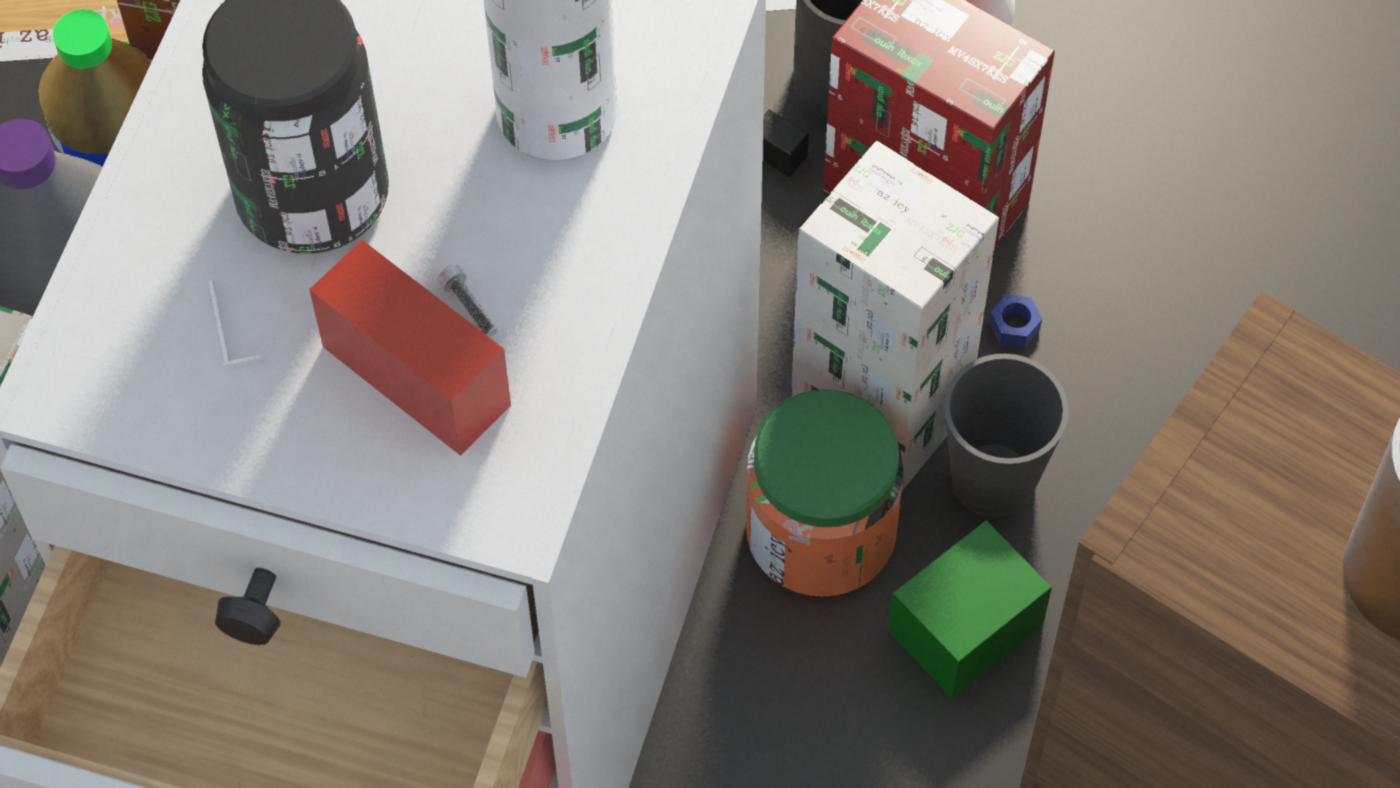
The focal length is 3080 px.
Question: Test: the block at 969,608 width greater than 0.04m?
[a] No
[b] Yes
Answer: [b]

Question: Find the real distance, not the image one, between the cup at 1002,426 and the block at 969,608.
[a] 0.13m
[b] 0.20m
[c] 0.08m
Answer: [a]

